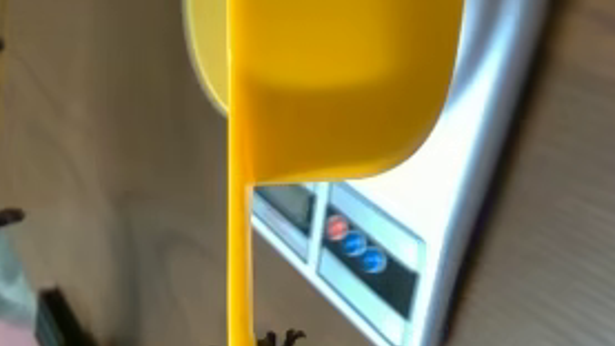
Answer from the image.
the spot at 458,167 distance from lens: 27.2 cm.
real distance the spot at 525,233 to the spot at 458,167: 3.5 cm.
extra camera distance the spot at 23,25 compared to the spot at 525,233: 58.9 cm.
greater camera distance (the spot at 558,238, the spot at 83,147): The spot at 83,147.
the spot at 158,342 or the spot at 16,198 farther away: The spot at 16,198.
